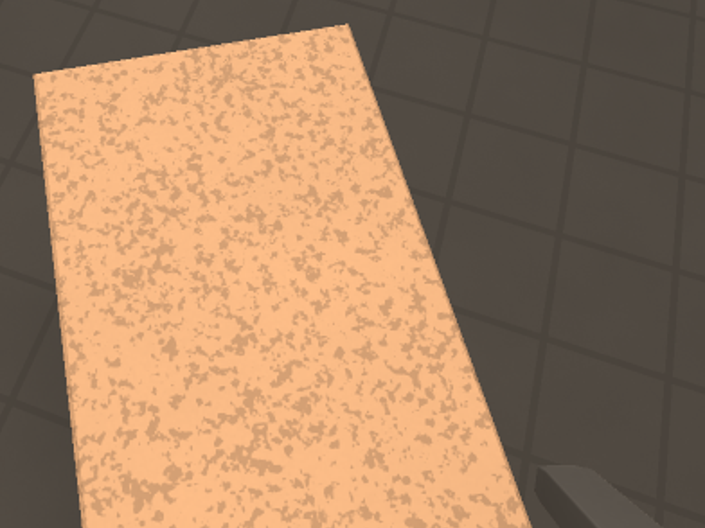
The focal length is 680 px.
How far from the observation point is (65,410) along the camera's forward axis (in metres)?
0.18

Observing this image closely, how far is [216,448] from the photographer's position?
10.5 cm

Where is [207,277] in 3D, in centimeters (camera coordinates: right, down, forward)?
(-2.5, 0.2, 11.4)

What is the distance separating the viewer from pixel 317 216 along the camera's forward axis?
0.12 m

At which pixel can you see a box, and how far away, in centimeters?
(268, 360), 11.2 centimeters

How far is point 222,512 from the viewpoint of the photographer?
102 mm

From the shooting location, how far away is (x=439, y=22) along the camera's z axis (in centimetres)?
25.4

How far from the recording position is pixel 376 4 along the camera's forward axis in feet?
0.83

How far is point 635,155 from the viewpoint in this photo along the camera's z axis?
24.8cm

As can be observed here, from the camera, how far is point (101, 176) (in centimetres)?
11.7
